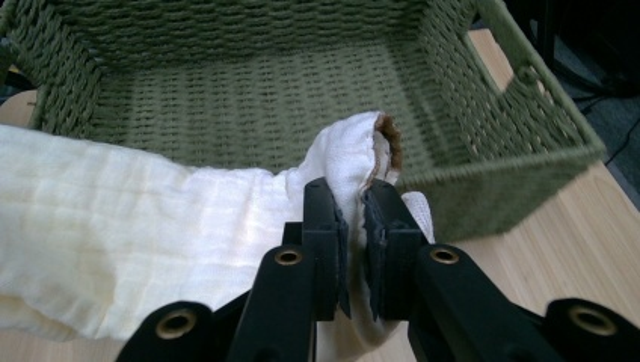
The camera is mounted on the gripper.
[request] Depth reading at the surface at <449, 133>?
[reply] ~33.3 cm
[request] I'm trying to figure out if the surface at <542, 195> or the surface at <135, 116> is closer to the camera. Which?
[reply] the surface at <542, 195>
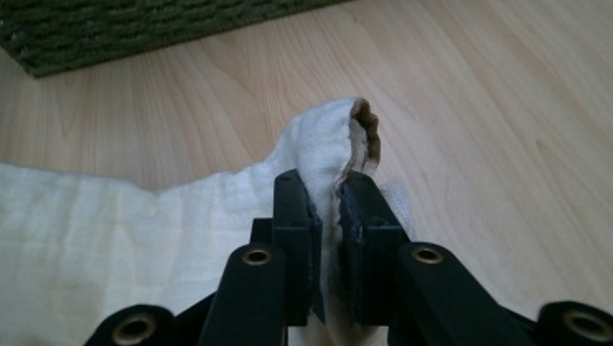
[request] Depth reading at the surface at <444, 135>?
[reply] ~22.9 cm
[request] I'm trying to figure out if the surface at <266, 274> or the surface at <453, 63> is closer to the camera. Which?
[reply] the surface at <266, 274>
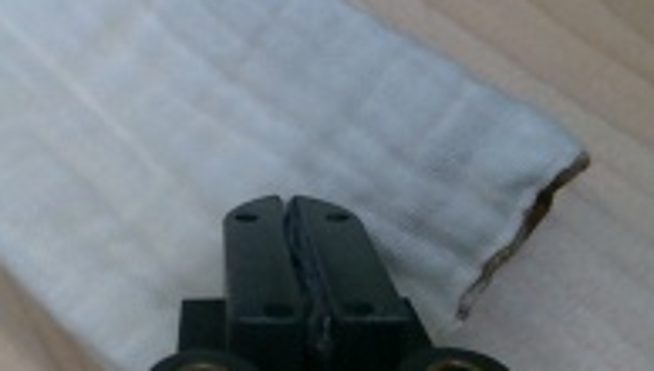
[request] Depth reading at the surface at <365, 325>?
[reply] ~7.5 cm
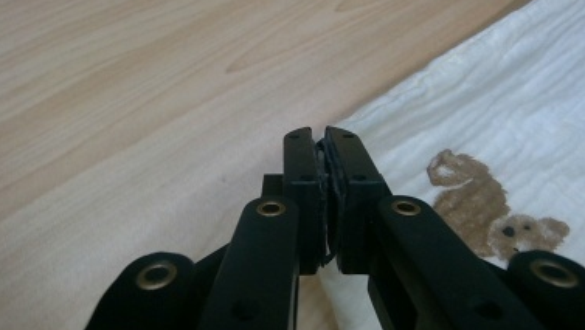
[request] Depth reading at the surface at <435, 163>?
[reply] ~15.8 cm
